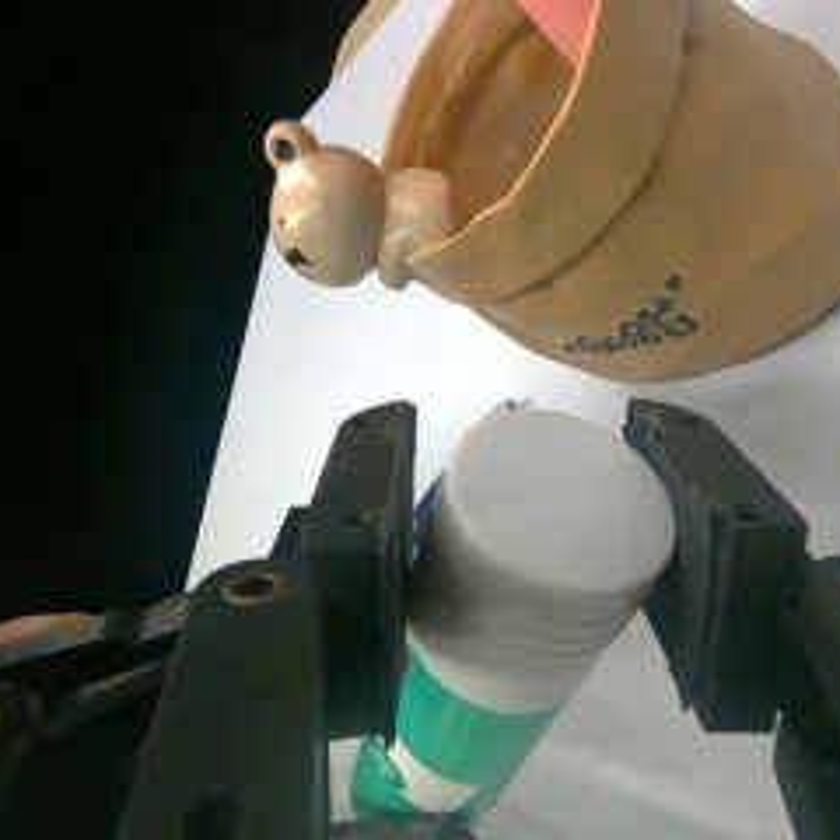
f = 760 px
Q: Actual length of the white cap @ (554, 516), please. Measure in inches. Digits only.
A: 1.4
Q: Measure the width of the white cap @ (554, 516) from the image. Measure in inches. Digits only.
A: 0.9
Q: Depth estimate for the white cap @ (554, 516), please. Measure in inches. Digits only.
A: 3.2
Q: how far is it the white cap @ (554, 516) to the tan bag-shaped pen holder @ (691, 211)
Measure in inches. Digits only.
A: 2.8
